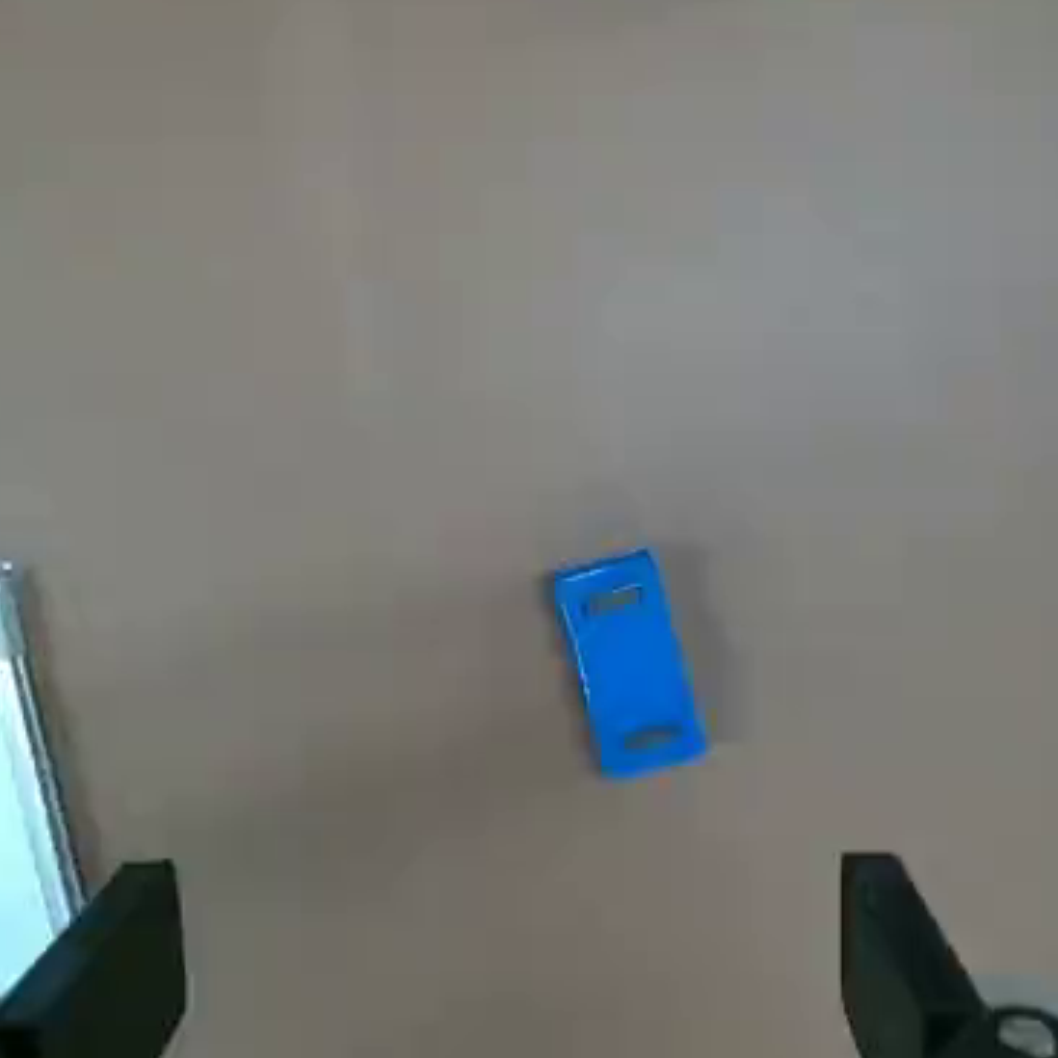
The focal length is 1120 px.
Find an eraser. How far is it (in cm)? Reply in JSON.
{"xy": [628, 666], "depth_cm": 55.7}
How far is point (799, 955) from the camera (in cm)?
59.4
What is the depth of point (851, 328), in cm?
58.0
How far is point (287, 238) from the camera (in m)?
0.590
